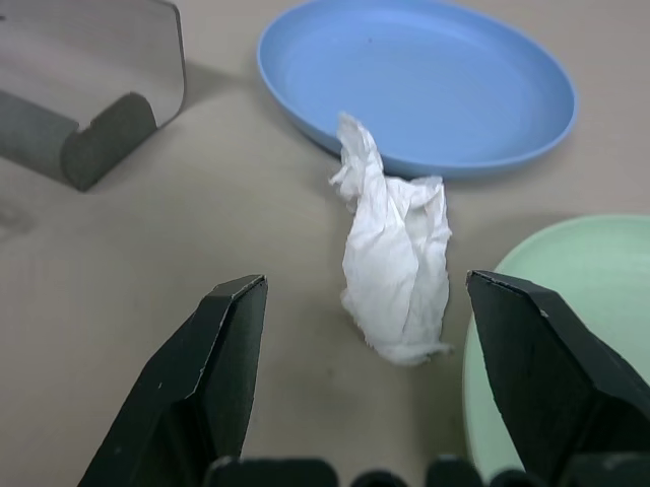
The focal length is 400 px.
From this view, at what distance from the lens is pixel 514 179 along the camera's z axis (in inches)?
8.32

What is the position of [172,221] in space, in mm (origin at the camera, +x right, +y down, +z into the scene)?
(-65, -9, 177)

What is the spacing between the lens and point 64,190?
180mm

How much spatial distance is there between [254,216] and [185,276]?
4.2cm

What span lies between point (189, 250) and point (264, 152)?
0.068 m

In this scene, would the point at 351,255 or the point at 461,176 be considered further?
the point at 461,176

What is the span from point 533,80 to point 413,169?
0.477ft

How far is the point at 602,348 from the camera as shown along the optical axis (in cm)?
6.6

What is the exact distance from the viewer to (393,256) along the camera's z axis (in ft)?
0.470

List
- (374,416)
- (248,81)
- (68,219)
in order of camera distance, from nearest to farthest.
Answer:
(374,416)
(68,219)
(248,81)

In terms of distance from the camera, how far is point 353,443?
0.416 ft

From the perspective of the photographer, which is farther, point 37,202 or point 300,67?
point 300,67

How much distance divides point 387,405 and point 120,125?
173 millimetres

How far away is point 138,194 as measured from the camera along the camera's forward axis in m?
0.183

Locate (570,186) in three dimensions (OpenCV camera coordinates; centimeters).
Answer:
(13.5, -3.1, 21.4)

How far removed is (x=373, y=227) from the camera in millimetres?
147

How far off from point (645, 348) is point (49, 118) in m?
0.274

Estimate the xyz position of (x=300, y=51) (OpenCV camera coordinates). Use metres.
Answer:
(-0.012, -0.123, 0.256)

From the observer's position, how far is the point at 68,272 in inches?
6.20

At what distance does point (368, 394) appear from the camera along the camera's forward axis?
13.8 centimetres

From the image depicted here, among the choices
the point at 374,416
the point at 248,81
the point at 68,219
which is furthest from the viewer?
the point at 248,81

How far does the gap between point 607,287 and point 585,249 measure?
0.78 inches

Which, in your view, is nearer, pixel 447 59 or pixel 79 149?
pixel 79 149
